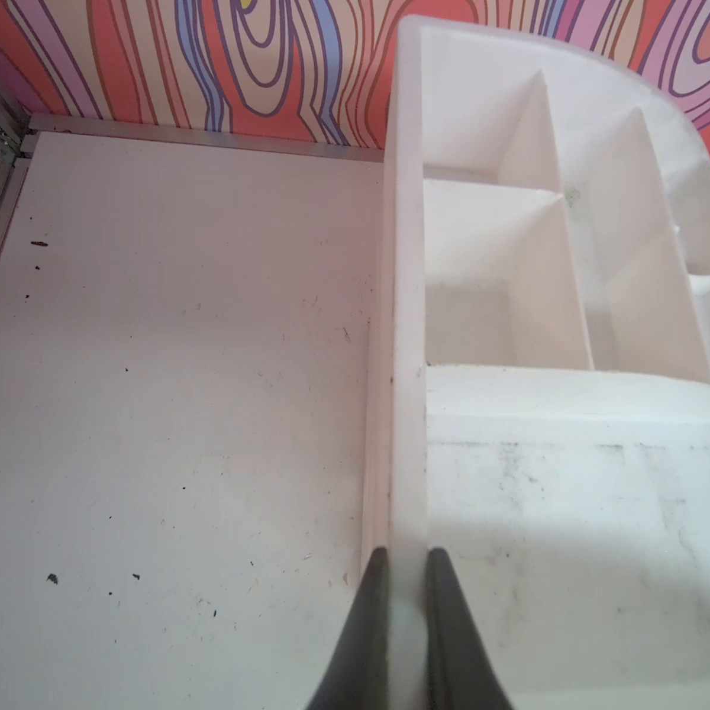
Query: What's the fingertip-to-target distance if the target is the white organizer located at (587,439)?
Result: 10.9 cm
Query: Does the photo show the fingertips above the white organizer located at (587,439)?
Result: no
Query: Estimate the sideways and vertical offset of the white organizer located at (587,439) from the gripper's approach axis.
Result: 7.8 cm right, 2.2 cm down
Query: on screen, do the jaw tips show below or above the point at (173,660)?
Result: above
